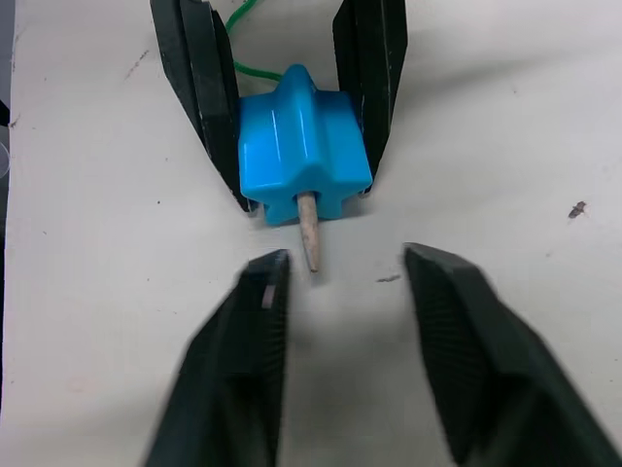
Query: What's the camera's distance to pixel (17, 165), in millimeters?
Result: Around 119mm.
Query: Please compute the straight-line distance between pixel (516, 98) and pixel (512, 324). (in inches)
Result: It comes to 3.8in.
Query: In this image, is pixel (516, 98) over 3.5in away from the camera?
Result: yes
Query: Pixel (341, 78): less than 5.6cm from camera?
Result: no
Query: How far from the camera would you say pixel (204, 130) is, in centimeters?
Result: About 9.6cm.
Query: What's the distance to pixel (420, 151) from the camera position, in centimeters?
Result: Looks like 11.9cm.
